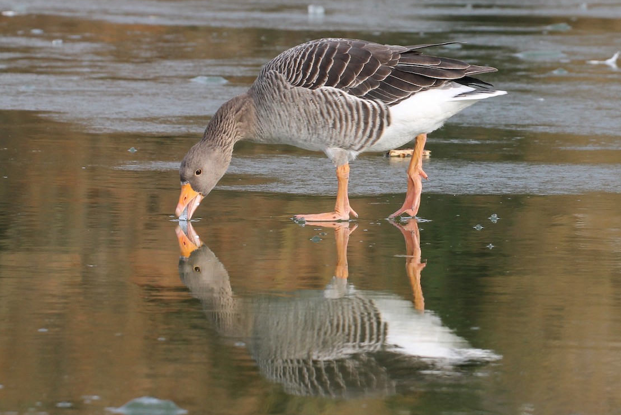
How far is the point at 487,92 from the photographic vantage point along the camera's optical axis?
1432cm

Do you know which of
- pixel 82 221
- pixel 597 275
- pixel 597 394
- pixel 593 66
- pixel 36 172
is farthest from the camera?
pixel 593 66

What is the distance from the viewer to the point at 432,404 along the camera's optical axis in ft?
27.3

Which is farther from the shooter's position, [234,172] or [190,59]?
[190,59]

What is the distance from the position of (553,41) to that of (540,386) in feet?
91.5

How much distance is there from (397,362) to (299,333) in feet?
2.60

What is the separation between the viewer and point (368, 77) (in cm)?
1477

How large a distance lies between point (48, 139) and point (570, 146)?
478cm

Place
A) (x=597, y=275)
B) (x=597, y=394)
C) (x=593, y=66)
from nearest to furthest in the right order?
(x=597, y=394), (x=597, y=275), (x=593, y=66)

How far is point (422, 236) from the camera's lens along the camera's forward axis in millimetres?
13779

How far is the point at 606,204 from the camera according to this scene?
15.6 meters

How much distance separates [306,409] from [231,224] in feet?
19.7

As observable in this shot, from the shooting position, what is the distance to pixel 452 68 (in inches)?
577

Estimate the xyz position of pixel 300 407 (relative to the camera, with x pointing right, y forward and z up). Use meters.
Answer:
(-0.04, 8.23, -0.75)

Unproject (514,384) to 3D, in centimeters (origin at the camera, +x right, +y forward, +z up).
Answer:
(81, 871, -70)

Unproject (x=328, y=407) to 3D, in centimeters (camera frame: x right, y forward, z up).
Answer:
(7, 826, -75)

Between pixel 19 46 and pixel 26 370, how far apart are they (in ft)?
81.9

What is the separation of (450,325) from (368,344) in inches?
27.9

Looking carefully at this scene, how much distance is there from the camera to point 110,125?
21555 millimetres

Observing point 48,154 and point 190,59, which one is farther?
point 190,59

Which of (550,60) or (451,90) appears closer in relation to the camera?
(451,90)

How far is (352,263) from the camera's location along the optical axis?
12.4 meters

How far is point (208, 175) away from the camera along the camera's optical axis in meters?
14.9
